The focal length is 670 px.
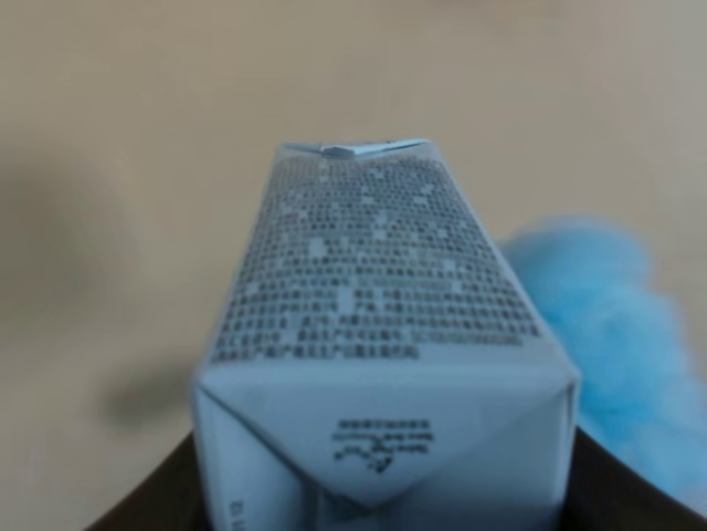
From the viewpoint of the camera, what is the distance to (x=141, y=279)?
0.28 meters

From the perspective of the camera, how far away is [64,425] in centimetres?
27.3

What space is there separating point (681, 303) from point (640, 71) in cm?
12.4

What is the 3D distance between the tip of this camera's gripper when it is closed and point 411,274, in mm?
44

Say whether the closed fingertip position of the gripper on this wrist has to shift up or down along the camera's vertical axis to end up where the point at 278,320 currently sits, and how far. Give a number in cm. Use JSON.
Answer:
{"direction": "up", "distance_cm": 2.2}

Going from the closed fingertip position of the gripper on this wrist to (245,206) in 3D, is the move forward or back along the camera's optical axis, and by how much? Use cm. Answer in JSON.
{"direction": "forward", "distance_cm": 17.6}

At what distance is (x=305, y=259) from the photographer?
8.6 centimetres

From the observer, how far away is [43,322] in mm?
272

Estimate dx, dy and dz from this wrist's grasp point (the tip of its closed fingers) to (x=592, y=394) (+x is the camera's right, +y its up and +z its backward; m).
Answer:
(0.075, -0.015, -0.106)

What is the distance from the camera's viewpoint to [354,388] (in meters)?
0.07

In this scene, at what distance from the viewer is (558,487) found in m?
0.08

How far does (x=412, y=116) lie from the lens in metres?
0.32

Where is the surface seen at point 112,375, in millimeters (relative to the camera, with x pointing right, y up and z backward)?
(-100, -45, -278)

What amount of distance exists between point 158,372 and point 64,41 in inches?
5.53

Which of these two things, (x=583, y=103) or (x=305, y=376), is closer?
(x=305, y=376)

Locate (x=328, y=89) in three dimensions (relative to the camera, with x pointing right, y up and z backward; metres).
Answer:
(-0.013, 0.081, -0.309)

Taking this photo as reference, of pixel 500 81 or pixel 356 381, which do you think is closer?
pixel 356 381

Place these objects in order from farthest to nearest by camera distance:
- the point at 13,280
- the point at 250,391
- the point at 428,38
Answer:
the point at 428,38, the point at 13,280, the point at 250,391

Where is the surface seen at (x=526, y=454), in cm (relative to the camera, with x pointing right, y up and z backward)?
(1.8, -2.0, -7.3)

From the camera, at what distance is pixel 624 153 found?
0.35 metres

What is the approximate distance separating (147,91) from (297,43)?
0.229 feet

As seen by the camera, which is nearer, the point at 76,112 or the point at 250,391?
the point at 250,391

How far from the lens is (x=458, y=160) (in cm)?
32.6

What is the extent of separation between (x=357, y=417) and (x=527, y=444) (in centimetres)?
1.9

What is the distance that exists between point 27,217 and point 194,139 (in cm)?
7.4

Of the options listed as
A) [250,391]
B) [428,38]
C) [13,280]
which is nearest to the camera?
[250,391]
